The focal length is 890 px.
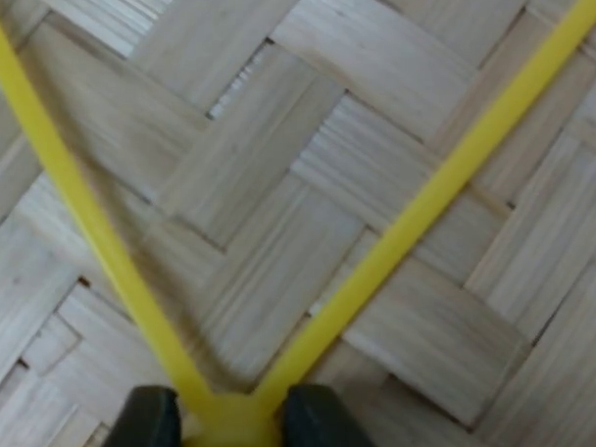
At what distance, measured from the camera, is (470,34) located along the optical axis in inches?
4.81

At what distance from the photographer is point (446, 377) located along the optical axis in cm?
11.9

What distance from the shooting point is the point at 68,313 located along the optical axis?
118mm

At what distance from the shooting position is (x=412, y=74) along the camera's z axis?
12.0cm

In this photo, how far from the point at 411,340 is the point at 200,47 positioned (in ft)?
0.16

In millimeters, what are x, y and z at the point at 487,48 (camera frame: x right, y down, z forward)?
(25, -23, 123)

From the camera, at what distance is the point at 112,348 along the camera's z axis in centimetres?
11.8

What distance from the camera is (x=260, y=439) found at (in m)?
0.11

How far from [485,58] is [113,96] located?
0.05 meters

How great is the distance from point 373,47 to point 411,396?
46 mm

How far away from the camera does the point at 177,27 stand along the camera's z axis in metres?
0.12

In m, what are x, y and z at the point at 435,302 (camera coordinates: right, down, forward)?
(0.018, 0.010, 0.120)

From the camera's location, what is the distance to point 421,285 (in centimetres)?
11.9

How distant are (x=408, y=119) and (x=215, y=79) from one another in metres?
0.03

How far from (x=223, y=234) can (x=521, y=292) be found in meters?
0.04

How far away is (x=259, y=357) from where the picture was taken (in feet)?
0.38

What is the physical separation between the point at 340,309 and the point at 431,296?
12 millimetres

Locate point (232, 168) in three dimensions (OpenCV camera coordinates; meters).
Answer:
(-0.009, -0.008, 0.121)
